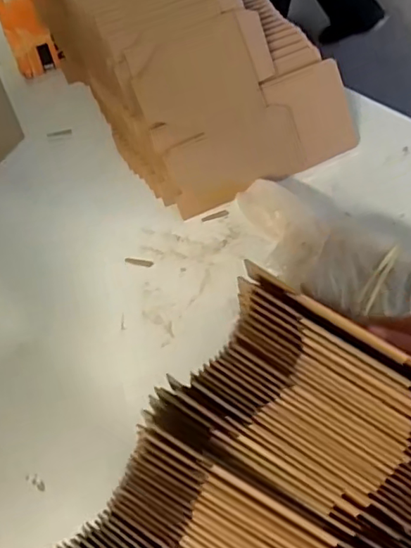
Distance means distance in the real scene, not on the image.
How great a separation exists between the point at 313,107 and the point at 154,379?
1.241 ft

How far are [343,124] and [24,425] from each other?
1.693ft

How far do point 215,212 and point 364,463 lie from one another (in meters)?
0.383

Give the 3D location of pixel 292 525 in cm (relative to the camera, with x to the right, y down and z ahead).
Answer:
(5.3, 15.2, 34.9)

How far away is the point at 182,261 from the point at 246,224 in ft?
0.298

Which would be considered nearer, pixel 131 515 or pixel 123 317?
pixel 131 515

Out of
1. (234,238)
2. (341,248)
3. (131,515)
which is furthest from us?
(234,238)

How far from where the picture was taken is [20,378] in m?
0.607

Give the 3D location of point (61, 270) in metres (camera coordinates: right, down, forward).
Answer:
(-0.167, -0.004, 0.652)

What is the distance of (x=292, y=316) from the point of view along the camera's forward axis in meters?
0.411

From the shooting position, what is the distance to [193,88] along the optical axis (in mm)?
631

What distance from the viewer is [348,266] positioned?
0.579 metres

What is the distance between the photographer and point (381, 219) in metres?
0.678

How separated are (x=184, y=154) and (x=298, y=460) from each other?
1.286ft

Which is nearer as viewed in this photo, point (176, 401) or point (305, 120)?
point (176, 401)

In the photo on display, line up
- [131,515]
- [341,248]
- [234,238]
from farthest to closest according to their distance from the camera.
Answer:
[234,238], [341,248], [131,515]

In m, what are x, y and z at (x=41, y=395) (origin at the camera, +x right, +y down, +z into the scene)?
(-0.174, 0.129, 0.600)

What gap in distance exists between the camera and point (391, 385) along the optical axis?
39.0 cm

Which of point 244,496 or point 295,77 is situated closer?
point 244,496

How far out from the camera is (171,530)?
0.350 m

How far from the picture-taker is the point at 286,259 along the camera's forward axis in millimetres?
602

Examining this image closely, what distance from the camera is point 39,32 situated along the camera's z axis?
716mm

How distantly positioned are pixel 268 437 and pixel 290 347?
0.064 metres
